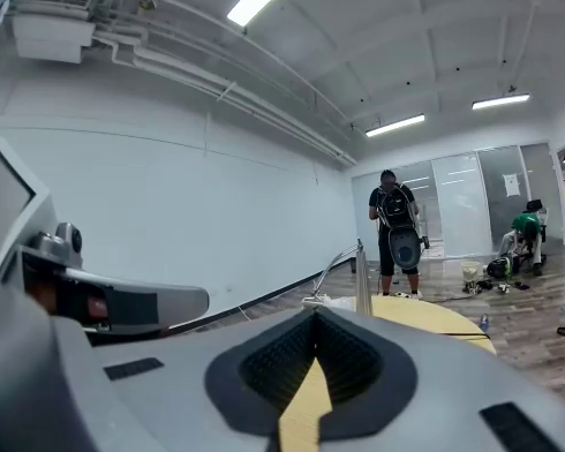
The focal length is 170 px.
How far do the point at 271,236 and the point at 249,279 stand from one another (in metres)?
0.751

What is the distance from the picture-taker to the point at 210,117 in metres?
2.279

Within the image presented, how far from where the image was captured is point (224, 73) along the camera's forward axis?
7.185 ft

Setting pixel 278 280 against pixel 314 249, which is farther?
pixel 314 249

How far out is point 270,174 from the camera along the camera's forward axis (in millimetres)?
2960

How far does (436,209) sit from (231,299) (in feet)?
14.588

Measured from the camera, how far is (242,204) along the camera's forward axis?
254.3 centimetres

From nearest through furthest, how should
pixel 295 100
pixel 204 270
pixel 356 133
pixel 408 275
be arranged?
1. pixel 408 275
2. pixel 204 270
3. pixel 295 100
4. pixel 356 133

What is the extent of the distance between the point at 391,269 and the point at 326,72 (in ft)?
11.018

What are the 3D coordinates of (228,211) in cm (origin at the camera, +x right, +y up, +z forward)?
(-73.9, 19.5, 239.1)

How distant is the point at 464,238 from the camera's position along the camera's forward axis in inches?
100.33

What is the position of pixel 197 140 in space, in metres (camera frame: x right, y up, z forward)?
(-1.169, 1.133, 2.152)

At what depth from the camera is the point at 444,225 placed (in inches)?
113.46

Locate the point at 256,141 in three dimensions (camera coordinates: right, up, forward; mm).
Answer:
(-473, 1433, 2817)

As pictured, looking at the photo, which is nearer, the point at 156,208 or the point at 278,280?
the point at 156,208

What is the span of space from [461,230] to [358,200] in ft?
9.062

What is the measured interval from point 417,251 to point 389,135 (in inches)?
150.96

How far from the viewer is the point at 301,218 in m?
3.355

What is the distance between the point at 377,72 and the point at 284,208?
3.204 m

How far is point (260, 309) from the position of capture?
7.408 ft

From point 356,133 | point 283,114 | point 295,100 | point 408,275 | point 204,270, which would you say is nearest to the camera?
point 408,275

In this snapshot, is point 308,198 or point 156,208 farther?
point 308,198

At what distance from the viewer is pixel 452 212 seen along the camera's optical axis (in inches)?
107.73
